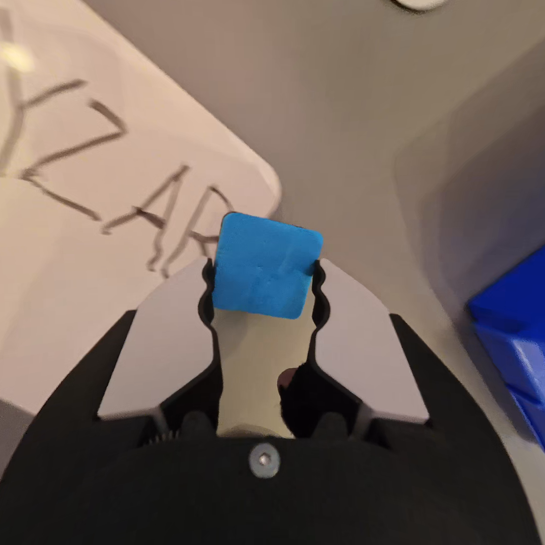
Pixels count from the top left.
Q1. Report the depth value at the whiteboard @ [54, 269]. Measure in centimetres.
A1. 16.0

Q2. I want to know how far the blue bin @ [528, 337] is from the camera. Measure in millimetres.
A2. 153

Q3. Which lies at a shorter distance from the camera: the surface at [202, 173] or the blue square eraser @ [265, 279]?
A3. blue square eraser @ [265, 279]

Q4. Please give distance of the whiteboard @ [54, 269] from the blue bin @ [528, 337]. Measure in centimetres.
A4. 28.5

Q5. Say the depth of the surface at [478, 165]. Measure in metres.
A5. 0.192

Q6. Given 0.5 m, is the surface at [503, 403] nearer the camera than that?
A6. yes

